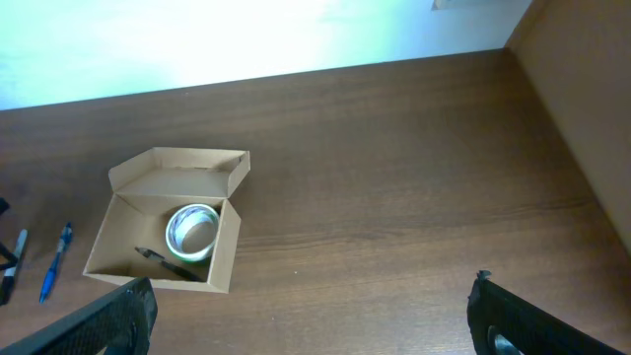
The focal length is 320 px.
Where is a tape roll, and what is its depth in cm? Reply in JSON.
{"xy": [195, 213], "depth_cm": 55.0}
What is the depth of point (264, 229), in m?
0.589
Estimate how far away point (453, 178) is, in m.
0.622
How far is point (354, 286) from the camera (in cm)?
53.6
